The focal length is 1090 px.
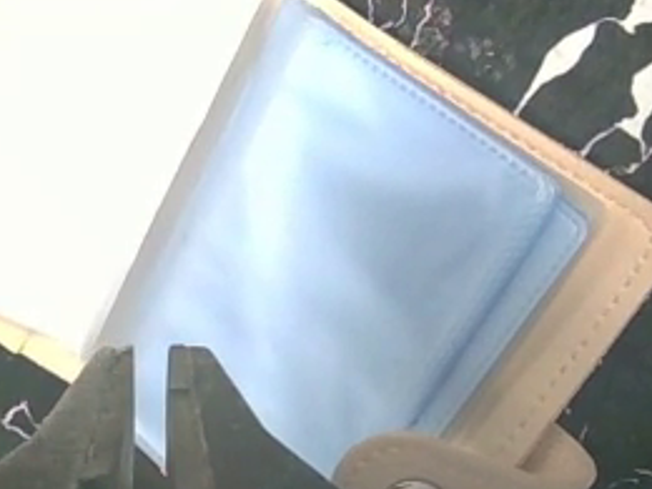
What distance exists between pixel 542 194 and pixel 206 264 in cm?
6.9

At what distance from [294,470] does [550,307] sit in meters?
0.098

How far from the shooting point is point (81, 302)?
23.2 cm

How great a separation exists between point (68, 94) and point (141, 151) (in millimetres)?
19

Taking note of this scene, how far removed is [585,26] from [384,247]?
50 millimetres

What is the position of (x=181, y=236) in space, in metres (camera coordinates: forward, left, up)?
(0.221, 0.030, 0.002)

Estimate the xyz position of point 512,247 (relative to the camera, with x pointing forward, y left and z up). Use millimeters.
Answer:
(187, -30, 0)

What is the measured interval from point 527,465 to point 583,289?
0.032 m

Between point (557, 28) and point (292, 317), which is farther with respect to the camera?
point (292, 317)

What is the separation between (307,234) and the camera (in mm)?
205

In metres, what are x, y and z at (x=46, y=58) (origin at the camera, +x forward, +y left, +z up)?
(0.216, 0.057, 0.038)

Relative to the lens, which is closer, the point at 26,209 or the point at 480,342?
the point at 480,342

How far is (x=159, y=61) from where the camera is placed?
212mm

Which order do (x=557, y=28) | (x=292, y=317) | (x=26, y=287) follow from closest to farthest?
1. (x=557, y=28)
2. (x=292, y=317)
3. (x=26, y=287)

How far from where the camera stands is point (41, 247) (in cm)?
23.0

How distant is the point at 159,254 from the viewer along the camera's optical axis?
22.4cm

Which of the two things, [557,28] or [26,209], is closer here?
[557,28]

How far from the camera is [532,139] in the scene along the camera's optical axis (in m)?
0.188

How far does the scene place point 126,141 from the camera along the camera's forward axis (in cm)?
21.8

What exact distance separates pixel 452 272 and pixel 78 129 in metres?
0.082

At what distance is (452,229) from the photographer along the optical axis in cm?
19.1

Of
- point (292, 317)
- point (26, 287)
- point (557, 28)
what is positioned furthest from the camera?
point (26, 287)

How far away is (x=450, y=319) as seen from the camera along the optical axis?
0.193 metres
